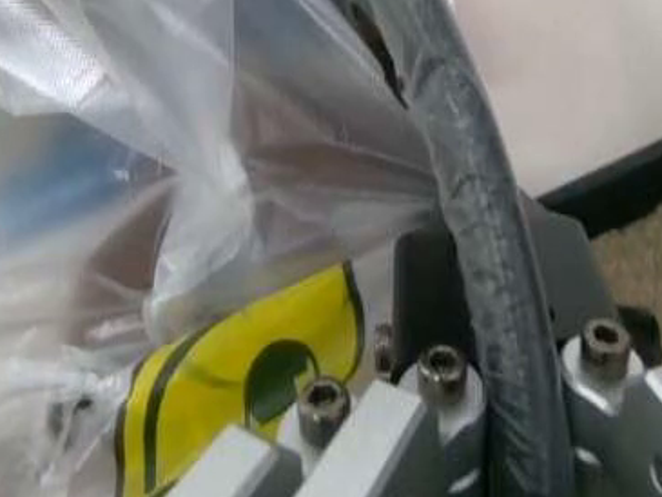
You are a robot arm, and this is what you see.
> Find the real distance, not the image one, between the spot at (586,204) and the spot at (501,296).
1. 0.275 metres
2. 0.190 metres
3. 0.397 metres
3
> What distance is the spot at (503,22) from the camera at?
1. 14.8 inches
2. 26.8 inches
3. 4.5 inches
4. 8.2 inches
1
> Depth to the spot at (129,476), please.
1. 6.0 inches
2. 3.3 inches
1
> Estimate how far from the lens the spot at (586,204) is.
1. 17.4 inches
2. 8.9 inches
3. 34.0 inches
1
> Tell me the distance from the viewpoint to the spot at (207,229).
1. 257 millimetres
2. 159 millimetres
2
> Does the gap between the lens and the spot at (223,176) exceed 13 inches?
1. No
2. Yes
1
